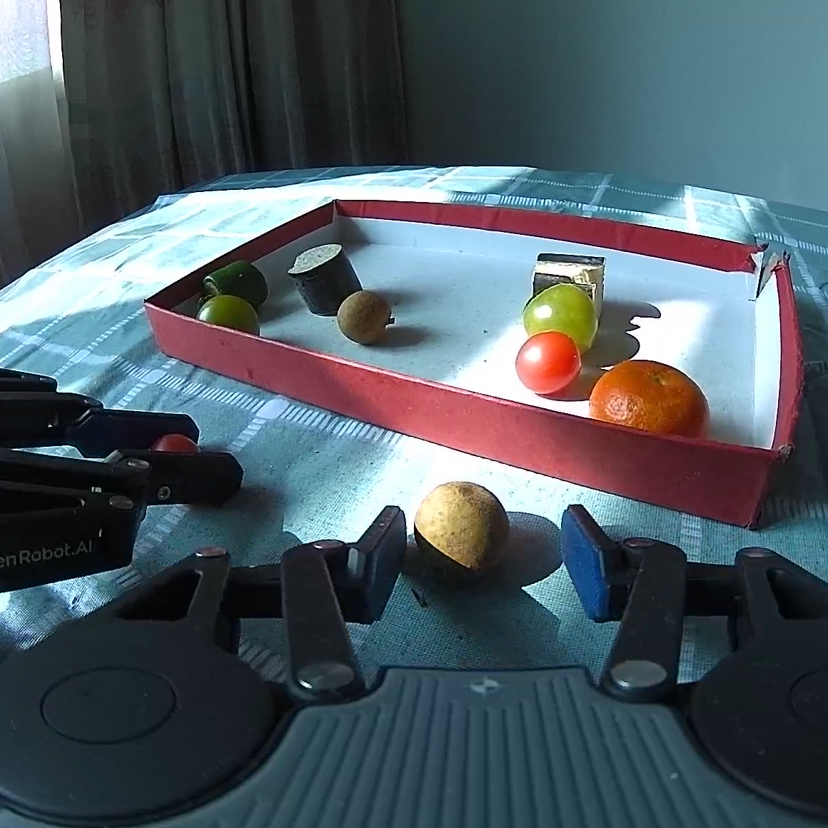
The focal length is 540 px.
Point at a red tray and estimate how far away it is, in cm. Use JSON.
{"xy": [561, 447], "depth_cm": 17.6}
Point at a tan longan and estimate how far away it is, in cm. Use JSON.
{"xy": [462, 531], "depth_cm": 14.7}
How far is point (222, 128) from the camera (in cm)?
84.8
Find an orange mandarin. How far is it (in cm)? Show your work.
Position in the image: (650, 397)
Endpoints: (595, 384), (708, 410)
Size in the image = sqrt((708 - 595)**2 + (410 - 384)**2) = 116 px
Physical size ~ 4.1 cm
Depth = focal length * physical size / size in the image = 540 * 4.1 / 116 = 19.1 cm
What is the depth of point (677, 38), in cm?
82.7
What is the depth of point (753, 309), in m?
0.285
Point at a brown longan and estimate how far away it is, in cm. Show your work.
Position in the image: (365, 317)
Endpoints: (351, 340), (376, 292)
Size in the image = sqrt((376 - 351)**2 + (340 - 292)**2) = 54 px
Physical size ~ 2.7 cm
Depth = focal length * physical size / size in the image = 540 * 2.7 / 54 = 27.0 cm
